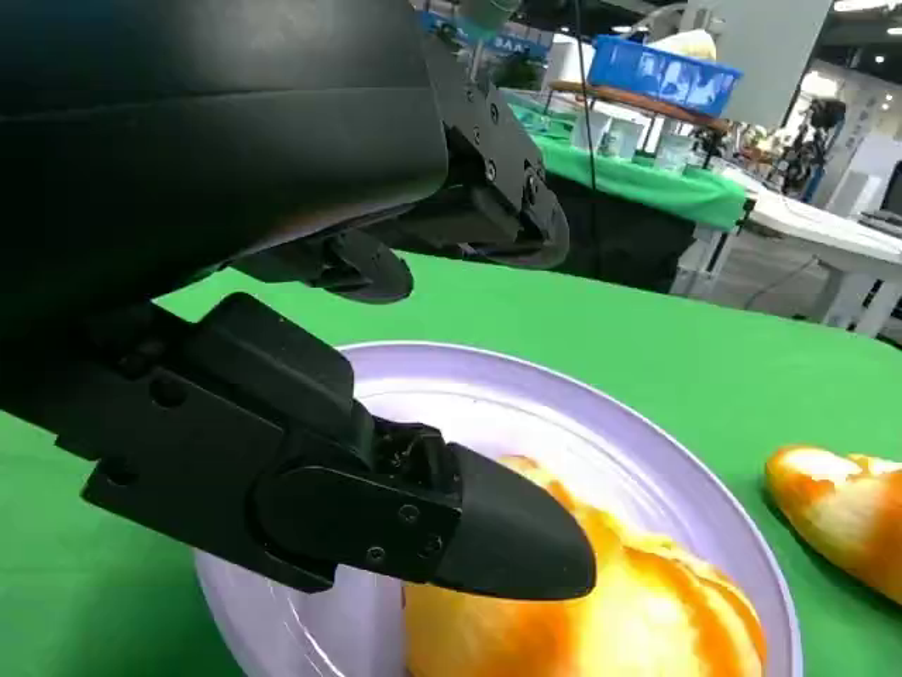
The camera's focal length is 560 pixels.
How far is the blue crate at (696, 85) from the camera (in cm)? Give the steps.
True span ≈ 22.2 cm
Edges: (594, 58), (730, 94)
Span in pixels = √((730 - 594)² + (94 - 58)²) = 141 px
Distance from the camera = focal length · true span / span in pixels = 560 · 22.2 / 141 = 88.2 cm
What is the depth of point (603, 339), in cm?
41.3
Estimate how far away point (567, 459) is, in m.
0.25
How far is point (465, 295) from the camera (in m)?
0.43
